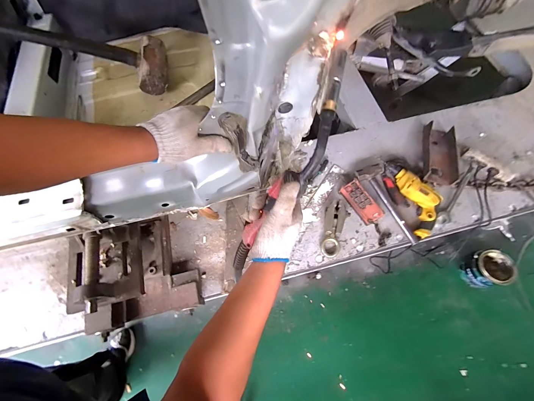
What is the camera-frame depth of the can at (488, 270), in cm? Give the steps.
Opposite edges: (460, 268), (517, 268)
Actual size parallel to the image plane ≈ 28.8 cm
Size in pixels = 517 - 460 = 57 px
Focal length ≈ 260 px
Depth = focal length · actual size / size in pixels = 260 · 28.8 / 57 = 131.4 cm
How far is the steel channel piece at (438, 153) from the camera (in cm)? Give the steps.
Opposite edges: (432, 121), (436, 184)
Actual size parallel to the image plane ≈ 24.6 cm
Size in pixels = √((436 - 432)² + (184 - 121)²) = 63 px
Depth = focal length · actual size / size in pixels = 260 · 24.6 / 63 = 101.5 cm
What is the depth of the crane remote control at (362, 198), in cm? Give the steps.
Opposite edges: (346, 183), (376, 221)
Actual size parallel to the image plane ≈ 17.3 cm
Size in pixels = √((376 - 346)² + (221 - 183)²) = 48 px
Depth = focal length · actual size / size in pixels = 260 · 17.3 / 48 = 93.7 cm
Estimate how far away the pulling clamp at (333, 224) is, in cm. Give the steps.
Opposite edges: (339, 199), (327, 257)
Actual size parallel to the image plane ≈ 20.5 cm
Size in pixels = √((339 - 327)² + (257 - 199)²) = 59 px
Depth = focal length · actual size / size in pixels = 260 · 20.5 / 59 = 90.3 cm
